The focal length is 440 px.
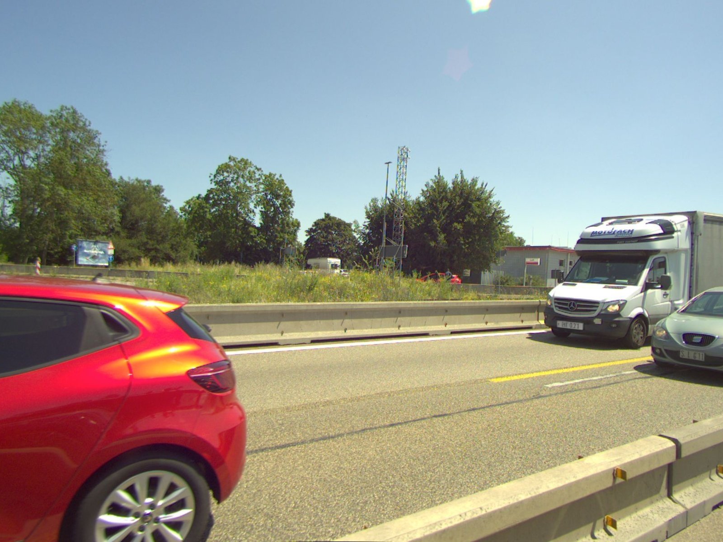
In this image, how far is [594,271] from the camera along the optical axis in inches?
501

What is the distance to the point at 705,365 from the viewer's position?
316 inches

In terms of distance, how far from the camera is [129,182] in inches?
2523

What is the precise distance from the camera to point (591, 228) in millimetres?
12232

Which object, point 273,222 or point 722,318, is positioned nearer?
point 722,318

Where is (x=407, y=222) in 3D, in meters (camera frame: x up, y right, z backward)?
(3.64, 3.59, -35.39)

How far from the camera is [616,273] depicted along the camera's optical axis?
11313mm

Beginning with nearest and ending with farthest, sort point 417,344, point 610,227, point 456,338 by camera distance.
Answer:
point 417,344
point 456,338
point 610,227

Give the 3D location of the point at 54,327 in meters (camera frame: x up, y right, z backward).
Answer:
(-0.28, -1.60, -2.24)

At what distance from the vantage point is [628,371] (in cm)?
740

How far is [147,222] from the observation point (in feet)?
204

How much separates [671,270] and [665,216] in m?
1.36

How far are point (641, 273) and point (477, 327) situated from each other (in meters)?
4.06

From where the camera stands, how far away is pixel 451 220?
3483 centimetres

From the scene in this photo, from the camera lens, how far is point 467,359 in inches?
303

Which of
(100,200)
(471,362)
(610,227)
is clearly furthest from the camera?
(100,200)

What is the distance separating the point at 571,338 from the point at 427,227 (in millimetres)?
25776

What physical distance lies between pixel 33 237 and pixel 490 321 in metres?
53.6

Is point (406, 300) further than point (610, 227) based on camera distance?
No

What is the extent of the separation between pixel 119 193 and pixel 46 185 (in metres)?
24.2

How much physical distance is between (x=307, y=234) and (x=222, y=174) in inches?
774

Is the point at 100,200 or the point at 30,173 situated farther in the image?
the point at 100,200

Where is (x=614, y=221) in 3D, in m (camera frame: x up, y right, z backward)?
(1.25, 6.63, -12.04)
